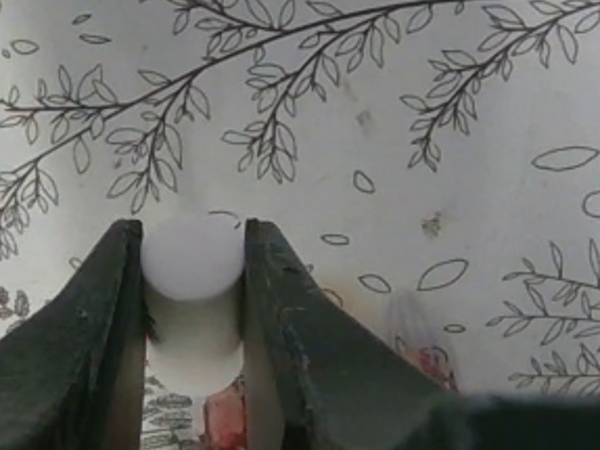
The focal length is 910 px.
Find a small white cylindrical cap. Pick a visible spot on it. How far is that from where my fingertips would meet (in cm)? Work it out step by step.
Where the fingertips would meet: pixel (194, 243), depth ≈ 14.9 cm
Small white cylindrical cap: pixel (193, 245), depth ≈ 13.0 cm
Forward = object depth − fingertip depth = 13.0 − 14.9 = -1.9 cm
Right of the fingertips ≈ 0.0 cm
Down from the fingertips ≈ -0.2 cm
Distance = √(forward² + right² + down²) = √((-1.9)² + 0.0² + (-0.2)²) = 1.9 cm
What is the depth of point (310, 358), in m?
0.087
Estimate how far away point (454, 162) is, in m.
0.167
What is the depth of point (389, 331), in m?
0.179
